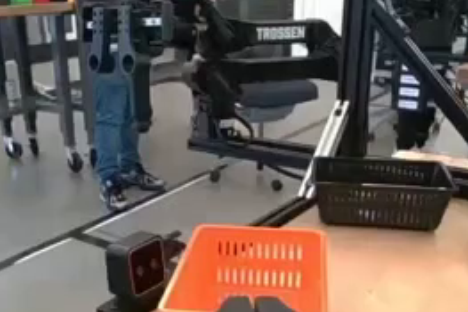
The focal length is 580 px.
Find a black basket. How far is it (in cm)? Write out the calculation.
Pixel: (378, 193)
Edges: (315, 188), (450, 197)
Apparent size = sqrt((450 - 315)**2 + (197 - 188)**2) = 135 px
True size ~ 14.2 cm
Distance from the camera = focal length * true size / apparent size = 580 * 14.2 / 135 = 61.0 cm
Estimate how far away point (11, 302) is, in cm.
208.8
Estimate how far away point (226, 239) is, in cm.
49.6
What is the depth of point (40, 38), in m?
4.237
